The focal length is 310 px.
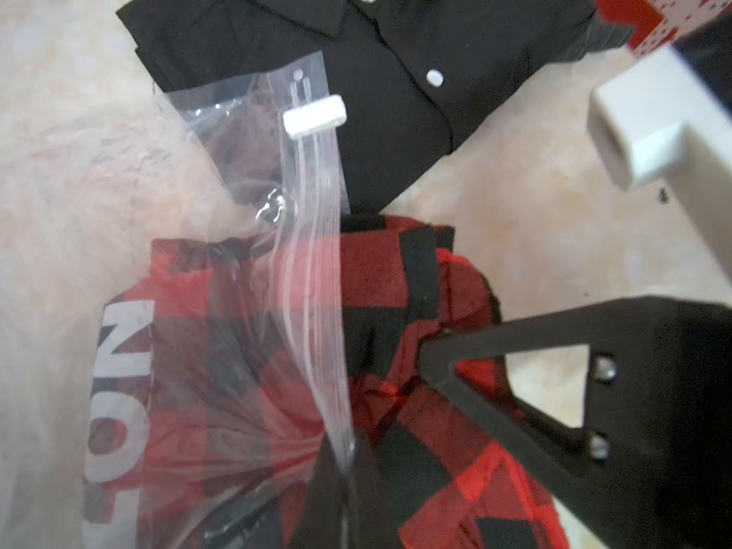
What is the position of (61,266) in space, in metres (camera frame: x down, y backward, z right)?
(-0.005, -0.171, -0.185)

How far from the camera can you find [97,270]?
174mm

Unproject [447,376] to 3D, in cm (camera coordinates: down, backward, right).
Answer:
(3.7, -12.1, 3.1)

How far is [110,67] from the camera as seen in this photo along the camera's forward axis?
210 mm

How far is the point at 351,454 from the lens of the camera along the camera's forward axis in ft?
0.267

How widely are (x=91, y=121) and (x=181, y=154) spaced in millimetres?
72

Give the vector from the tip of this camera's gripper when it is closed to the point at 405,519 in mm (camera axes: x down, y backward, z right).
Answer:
(36, -21, 22)

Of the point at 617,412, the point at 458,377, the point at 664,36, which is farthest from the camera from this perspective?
the point at 664,36

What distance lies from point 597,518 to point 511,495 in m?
0.040

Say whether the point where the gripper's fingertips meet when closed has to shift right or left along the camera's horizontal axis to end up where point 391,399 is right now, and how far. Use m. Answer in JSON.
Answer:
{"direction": "right", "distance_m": 0.018}

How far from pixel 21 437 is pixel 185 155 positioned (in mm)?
173

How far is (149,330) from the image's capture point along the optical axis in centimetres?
15.8

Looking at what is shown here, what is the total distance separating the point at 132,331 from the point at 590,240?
0.288 meters

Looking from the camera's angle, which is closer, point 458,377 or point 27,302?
point 458,377

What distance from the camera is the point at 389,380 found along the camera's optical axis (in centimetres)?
13.0

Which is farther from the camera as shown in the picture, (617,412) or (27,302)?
(27,302)

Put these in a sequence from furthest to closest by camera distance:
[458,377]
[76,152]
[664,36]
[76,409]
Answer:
[664,36] → [76,152] → [76,409] → [458,377]

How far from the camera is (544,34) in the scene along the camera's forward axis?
223mm

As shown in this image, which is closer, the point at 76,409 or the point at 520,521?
the point at 520,521

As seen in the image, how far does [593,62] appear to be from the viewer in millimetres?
266

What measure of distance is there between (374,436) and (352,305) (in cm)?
5.2

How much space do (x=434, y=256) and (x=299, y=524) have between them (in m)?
0.100

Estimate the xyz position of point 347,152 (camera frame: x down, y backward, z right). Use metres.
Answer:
(-0.071, -0.191, -0.012)

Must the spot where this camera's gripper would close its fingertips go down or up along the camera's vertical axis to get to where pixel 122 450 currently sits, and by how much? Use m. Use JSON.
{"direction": "down", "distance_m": 0.032}

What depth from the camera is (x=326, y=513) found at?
0.209 ft

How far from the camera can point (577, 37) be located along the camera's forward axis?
23.2 cm

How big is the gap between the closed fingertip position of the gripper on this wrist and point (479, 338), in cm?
5.9
